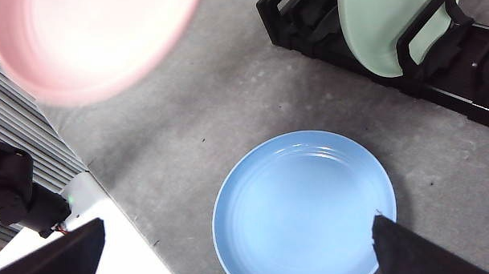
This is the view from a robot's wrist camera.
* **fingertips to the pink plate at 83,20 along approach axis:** 20.8 centimetres
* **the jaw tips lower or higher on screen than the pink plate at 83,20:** Lower
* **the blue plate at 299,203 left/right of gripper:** Right
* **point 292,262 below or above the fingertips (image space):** Below
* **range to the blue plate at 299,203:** 40.8 centimetres
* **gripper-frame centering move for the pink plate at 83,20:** Left: 12.7 centimetres; up: 5.7 centimetres
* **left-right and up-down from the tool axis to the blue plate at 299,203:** Right: 6.8 centimetres; down: 14.1 centimetres
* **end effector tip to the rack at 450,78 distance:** 38.7 centimetres
